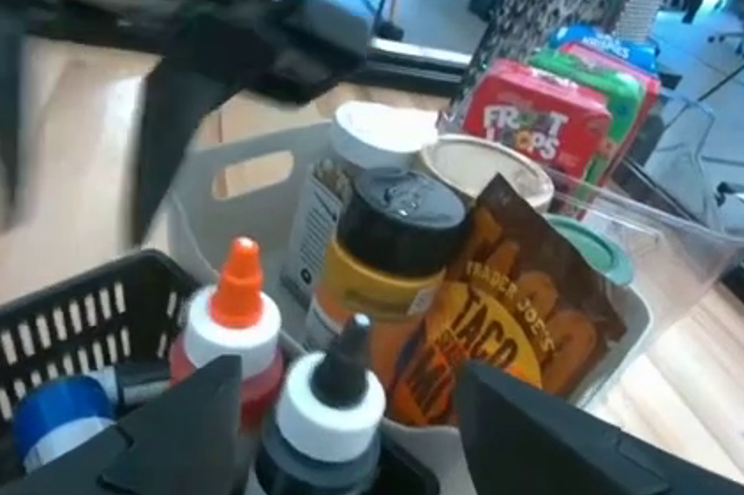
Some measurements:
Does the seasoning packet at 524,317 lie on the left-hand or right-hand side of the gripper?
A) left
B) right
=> B
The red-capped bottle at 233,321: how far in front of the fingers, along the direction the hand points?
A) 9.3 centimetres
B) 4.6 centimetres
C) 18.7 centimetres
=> B
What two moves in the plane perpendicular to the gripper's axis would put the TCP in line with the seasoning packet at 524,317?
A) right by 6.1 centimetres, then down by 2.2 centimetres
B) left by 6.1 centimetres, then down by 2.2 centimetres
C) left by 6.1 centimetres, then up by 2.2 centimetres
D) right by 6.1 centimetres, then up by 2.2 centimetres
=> A
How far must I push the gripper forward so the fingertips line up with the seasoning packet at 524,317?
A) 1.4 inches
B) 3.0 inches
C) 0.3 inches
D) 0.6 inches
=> B
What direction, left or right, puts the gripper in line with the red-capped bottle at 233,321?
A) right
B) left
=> B
